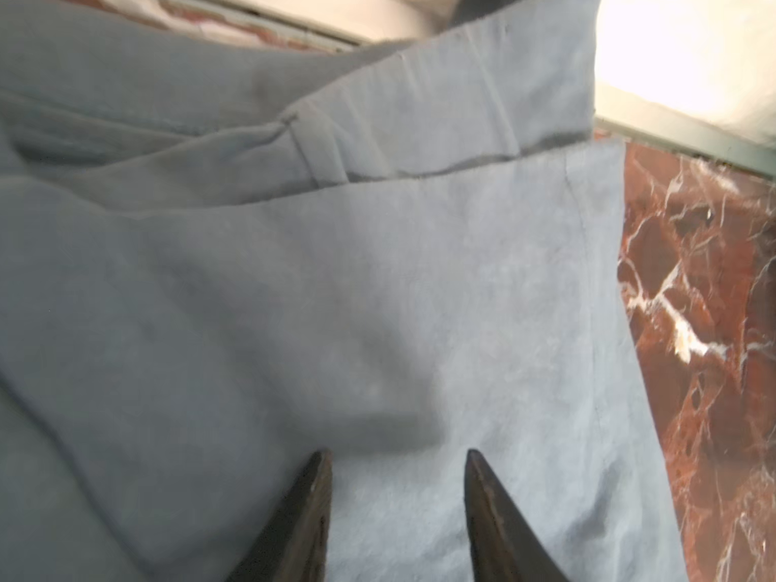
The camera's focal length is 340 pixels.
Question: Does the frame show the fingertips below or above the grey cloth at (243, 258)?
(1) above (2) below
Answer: 2

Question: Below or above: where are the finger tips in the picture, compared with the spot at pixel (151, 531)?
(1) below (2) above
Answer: 2

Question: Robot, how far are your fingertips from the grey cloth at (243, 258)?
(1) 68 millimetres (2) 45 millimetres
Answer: 1

